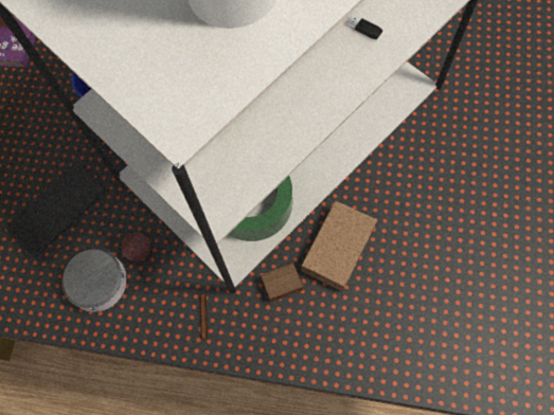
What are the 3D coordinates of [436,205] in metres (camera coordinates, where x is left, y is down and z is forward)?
(-0.219, -0.003, 0.886)

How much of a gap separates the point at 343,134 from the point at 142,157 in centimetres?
34.3

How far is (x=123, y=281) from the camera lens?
839 mm

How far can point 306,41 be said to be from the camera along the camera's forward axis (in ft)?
1.610

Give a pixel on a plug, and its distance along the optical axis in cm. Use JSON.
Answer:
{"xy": [364, 26], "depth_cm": 72.9}

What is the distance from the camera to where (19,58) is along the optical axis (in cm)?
97.1

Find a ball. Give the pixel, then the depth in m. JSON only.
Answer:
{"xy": [136, 247], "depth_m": 0.836}

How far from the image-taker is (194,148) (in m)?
0.462

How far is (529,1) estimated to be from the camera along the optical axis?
3.261 feet

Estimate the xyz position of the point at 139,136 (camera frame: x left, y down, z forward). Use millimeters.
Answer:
(158, -82, 699)

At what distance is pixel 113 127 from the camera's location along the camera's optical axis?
0.704 meters

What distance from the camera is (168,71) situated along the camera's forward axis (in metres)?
0.486

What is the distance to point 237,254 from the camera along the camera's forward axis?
864mm

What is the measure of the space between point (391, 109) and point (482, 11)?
22.5 cm

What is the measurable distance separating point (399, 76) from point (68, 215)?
1.753ft

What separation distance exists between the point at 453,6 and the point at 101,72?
44.7 cm
